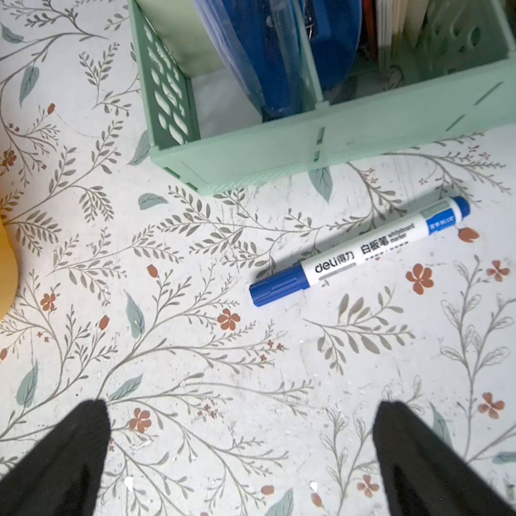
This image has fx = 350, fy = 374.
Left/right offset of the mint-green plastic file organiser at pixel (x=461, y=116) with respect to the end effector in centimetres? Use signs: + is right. 12
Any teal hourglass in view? no
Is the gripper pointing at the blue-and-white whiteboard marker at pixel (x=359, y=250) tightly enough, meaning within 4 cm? no
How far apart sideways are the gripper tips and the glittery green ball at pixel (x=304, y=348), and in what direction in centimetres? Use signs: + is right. not in the image
